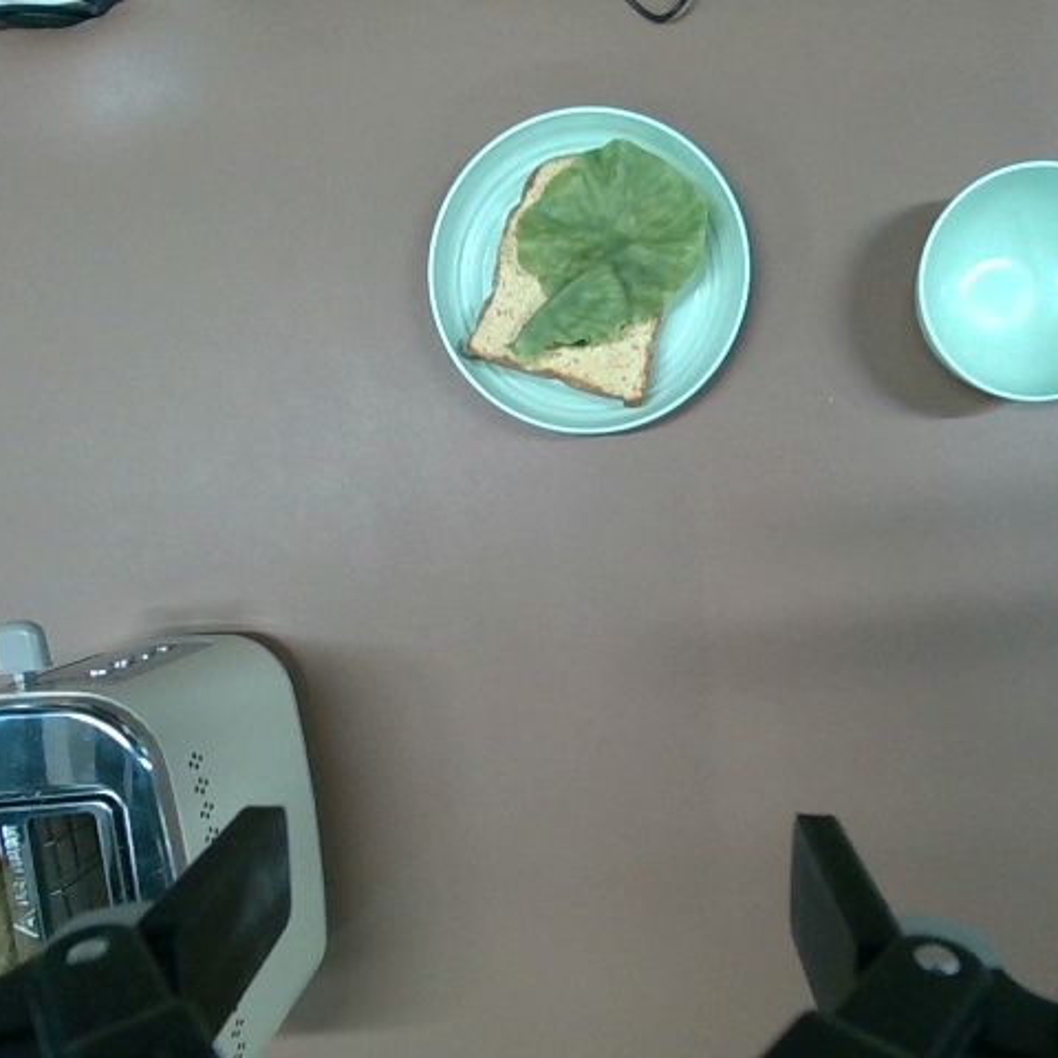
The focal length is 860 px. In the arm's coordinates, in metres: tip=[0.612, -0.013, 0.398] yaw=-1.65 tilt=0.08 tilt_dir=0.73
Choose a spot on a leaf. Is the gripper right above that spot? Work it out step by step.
Leaf: pixel (611, 236)
Where the gripper would land: (616, 611)
Offset right in the picture ≈ 0.003 m
Offset up in the picture ≈ 0.236 m
Picture right, in the arm's axes = (cos(yaw), sin(yaw)) = (cos(-1.65), sin(-1.65)) = (-0.079, -0.997)
Picture up, in the arm's axes = (-sin(yaw), cos(yaw)) = (0.997, -0.079)
Move = offset right * picture right + offset up * picture up = 0.003 * (-0.079, -0.997) + 0.236 * (0.997, -0.079) = (0.235, -0.022) m
Target = tip + move = (0.612, -0.013) + (0.235, -0.022) = (0.847, -0.035) m
Length of the move = sqrt(0.235^2 + (-0.022)^2) = 0.236 m
Lined up (within 0.02 m)? 0.236 >= 0.02, so no
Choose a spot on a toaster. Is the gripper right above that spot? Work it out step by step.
Toaster: pixel (106, 765)
Where the gripper would land: (616, 611)
Offset right in the picture ≈ -0.242 m
Offset up in the picture ≈ -0.052 m
Picture right, in the arm's axes = (cos(yaw), sin(yaw)) = (cos(-1.65), sin(-1.65)) = (-0.079, -0.997)
Picture up, in the arm's axes = (-sin(yaw), cos(yaw)) = (0.997, -0.079)
Move = offset right * picture right + offset up * picture up = -0.242 * (-0.079, -0.997) + (-0.052) * (0.997, -0.079) = (-0.033, 0.245) m
Target = tip + move = (0.612, -0.013) + (-0.033, 0.245) = (0.579, 0.232) m
Length of the move = sqrt((-0.033)^2 + 0.245^2) = 0.247 m
Lined up (within 0.02 m)? 0.247 >= 0.02, so no
